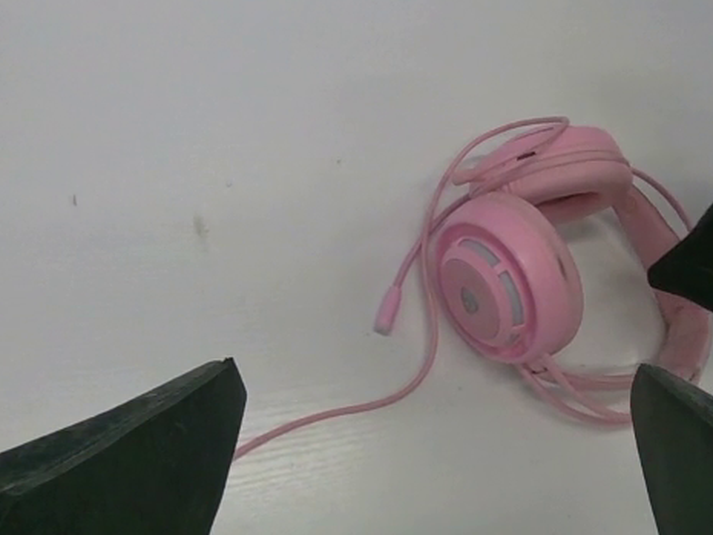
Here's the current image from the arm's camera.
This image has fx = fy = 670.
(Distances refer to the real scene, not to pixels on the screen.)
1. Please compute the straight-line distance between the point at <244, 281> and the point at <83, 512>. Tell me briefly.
Just about 0.341 m.
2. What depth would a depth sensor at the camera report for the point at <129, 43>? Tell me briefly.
Maybe 0.481 m.
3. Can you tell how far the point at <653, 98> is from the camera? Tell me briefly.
About 0.541 m from the camera.
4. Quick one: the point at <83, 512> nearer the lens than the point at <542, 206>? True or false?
True.
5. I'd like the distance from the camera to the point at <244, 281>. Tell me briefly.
Its depth is about 0.432 m.
